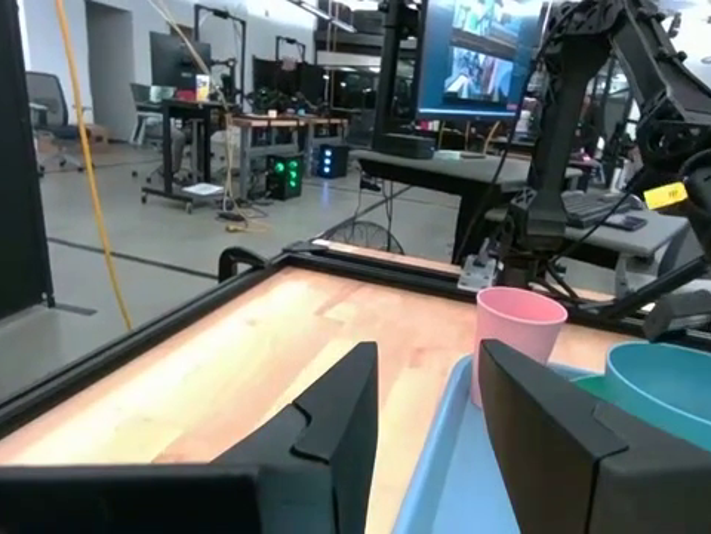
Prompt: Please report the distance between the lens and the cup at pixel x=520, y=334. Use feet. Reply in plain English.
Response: Roughly 1.4 feet from the viewpoint.

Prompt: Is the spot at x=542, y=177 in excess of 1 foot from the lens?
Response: Yes

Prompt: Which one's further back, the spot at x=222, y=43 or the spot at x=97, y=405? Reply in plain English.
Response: The spot at x=222, y=43 is deeper.

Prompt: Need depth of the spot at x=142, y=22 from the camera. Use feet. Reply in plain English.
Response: Looks like 16.2 feet.

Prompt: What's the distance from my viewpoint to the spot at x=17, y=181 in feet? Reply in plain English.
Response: I'd estimate 6.9 feet.

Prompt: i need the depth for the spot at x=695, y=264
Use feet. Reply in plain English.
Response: 2.1 feet.

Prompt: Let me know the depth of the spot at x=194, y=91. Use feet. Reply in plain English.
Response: I'd estimate 13.1 feet.

